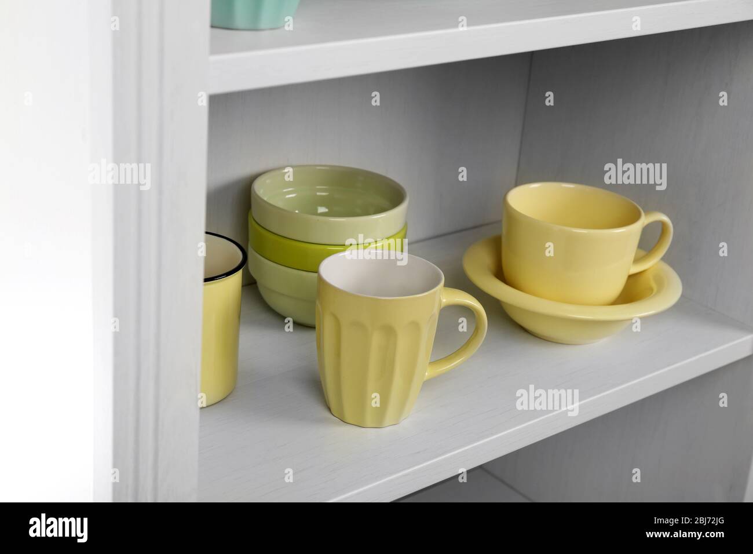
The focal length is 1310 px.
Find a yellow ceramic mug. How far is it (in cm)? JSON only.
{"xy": [383, 335], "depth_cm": 86.3}
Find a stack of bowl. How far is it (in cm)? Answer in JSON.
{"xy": [317, 228], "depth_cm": 98.0}
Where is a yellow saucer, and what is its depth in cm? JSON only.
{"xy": [571, 316], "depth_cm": 97.8}
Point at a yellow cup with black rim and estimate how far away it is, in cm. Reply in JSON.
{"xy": [220, 317], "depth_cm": 88.2}
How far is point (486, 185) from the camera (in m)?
1.20
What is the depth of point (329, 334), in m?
0.88
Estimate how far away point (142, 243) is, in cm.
70.8
